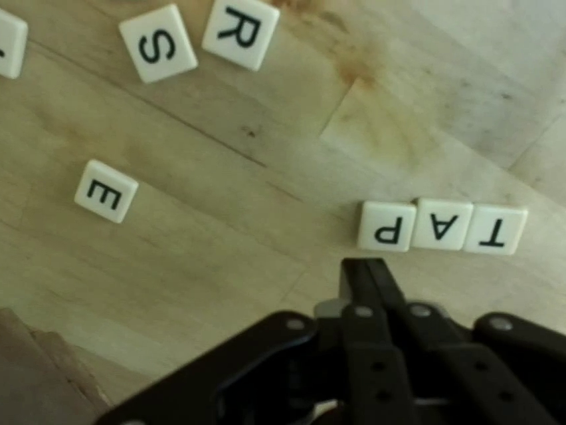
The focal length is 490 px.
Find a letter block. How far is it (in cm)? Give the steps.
Pixel: (107, 188)
Edges: (81, 179), (130, 203)
Size in pixels = sqrt((130 - 81)^2 + (203 - 179)^2) = 55 px
Actual size: about 1.9 cm
Depth = focal length * actual size / size in pixels = 490 * 1.9 / 55 = 16.9 cm
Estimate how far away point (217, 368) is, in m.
0.103
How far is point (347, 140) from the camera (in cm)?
16.3
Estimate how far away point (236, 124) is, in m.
0.163
